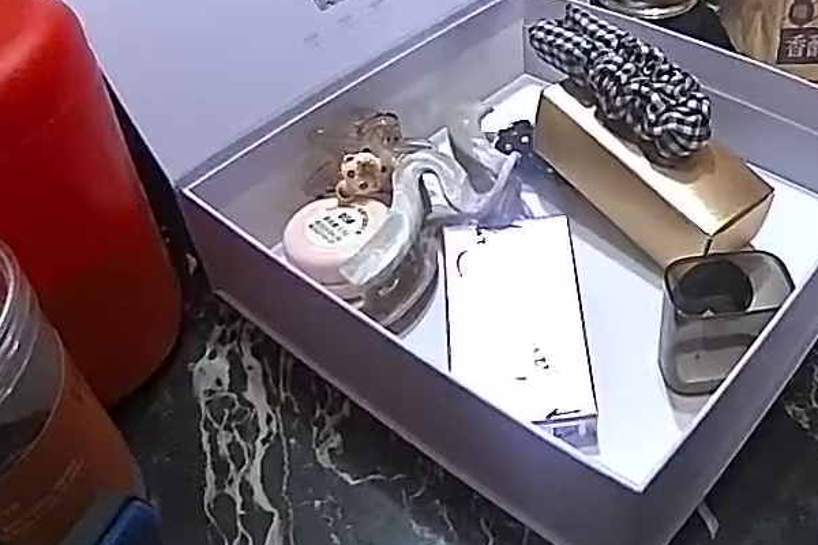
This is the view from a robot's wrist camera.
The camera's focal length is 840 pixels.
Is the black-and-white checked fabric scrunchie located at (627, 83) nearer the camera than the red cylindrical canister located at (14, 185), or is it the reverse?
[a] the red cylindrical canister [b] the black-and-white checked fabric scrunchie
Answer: [a]
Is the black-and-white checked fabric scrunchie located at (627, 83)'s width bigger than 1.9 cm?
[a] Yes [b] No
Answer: [a]
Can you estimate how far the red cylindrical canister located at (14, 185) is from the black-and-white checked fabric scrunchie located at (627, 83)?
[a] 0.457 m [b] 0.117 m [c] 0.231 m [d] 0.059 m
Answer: [c]
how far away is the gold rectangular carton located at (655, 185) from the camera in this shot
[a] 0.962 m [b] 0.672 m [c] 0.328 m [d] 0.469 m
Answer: [c]
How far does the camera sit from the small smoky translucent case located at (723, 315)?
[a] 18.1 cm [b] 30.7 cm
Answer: [b]
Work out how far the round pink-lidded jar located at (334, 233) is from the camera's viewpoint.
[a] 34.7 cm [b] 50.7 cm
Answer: [a]
